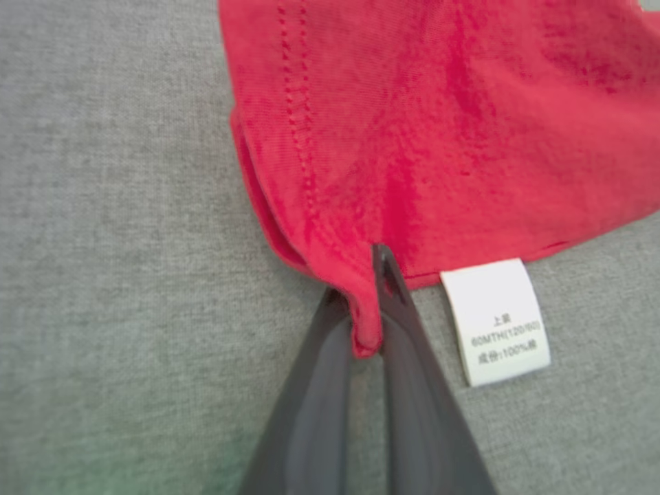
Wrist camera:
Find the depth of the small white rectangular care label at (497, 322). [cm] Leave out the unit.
9.1

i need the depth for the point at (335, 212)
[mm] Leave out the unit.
86

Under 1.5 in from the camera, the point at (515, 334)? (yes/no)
no

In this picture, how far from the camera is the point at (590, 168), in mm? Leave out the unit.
103

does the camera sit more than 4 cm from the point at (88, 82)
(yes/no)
yes

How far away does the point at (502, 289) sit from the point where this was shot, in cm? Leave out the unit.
9.4

